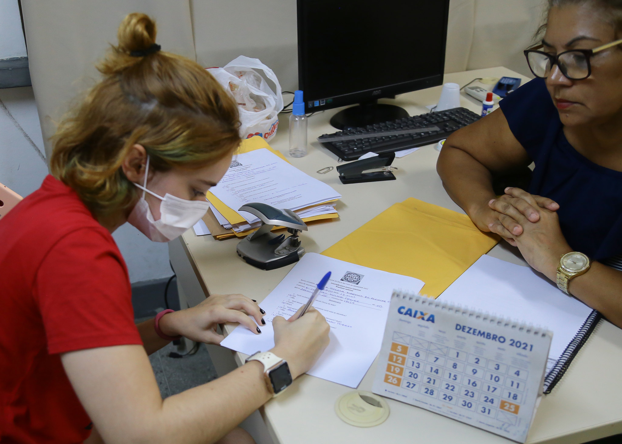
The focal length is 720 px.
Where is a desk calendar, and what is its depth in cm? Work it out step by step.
Pixel: (463, 364)
Edges: (384, 336), (541, 392)
Size in pixels = √((541 − 384)² + (392 − 336)²) = 167 px
Actual size ≈ 21.2 cm
Depth = focal length × actual size ÷ size in pixels = 720 × 21.2 ÷ 167 = 91.4 cm
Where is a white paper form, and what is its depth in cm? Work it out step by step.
Pixel: (340, 309)
Edges: (222, 343), (422, 286)
Size in pixels = √((422 − 222)² + (343 − 286)²) = 208 px
Actual size ≈ 31.9 cm
Depth = focal length × actual size ÷ size in pixels = 720 × 31.9 ÷ 208 = 110.4 cm
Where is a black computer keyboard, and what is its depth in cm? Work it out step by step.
Pixel: (397, 133)
Edges: (326, 147), (480, 116)
Size in pixels = √((480 − 326)² + (147 − 116)²) = 157 px
Actual size ≈ 36.5 cm
Depth = focal length × actual size ÷ size in pixels = 720 × 36.5 ÷ 157 = 167.4 cm
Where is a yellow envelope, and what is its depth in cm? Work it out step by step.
Pixel: (416, 244)
Edges: (325, 250), (493, 245)
Size in pixels = √((493 − 325)² + (250 − 245)²) = 168 px
Actual size ≈ 29.8 cm
Depth = focal length × actual size ÷ size in pixels = 720 × 29.8 ÷ 168 = 127.7 cm
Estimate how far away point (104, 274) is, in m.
0.92
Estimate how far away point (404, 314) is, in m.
0.92
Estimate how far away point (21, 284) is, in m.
0.94
